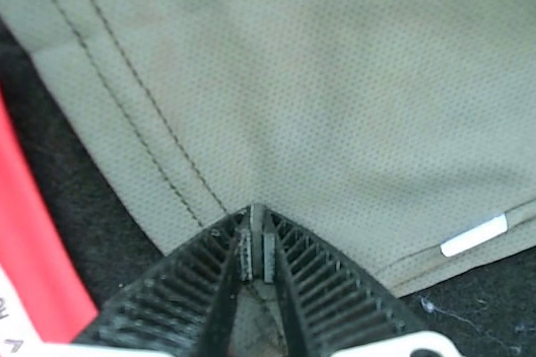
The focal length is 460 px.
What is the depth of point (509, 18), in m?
0.14
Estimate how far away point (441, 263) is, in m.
0.15
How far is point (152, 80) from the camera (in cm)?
13.5
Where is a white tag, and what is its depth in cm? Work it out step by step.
Position in the image: (474, 234)
Edges: (441, 252), (507, 221)
Apparent size = √((507 - 441)² + (252 - 221)²) = 73 px
Real size ≈ 2.4 cm
Distance from the camera = focal length · real size / apparent size = 460 · 2.4 / 73 = 15.1 cm
